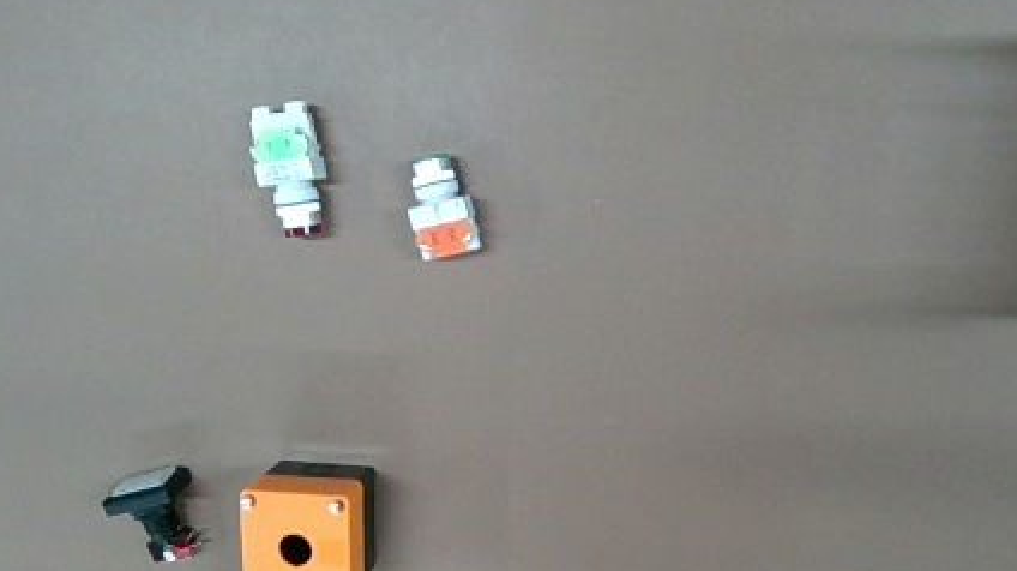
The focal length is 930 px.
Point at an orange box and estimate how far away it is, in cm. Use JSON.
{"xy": [308, 514], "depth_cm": 59.2}
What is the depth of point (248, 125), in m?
0.604
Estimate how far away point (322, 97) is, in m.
0.598
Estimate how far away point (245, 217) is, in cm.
61.6
